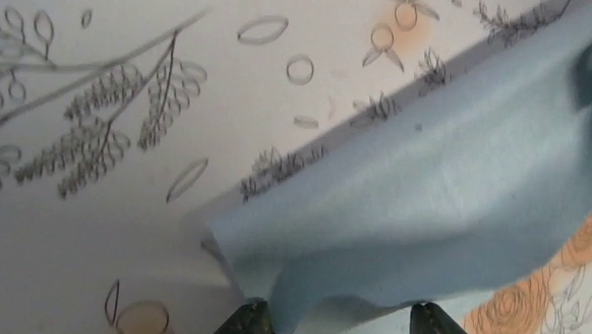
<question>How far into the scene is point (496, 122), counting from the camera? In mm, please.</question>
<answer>115</answer>
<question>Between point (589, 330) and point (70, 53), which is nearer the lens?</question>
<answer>point (70, 53)</answer>
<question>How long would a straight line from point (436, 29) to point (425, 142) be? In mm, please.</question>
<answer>30</answer>
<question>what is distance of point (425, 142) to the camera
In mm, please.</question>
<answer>103</answer>
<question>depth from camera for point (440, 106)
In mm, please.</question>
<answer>105</answer>
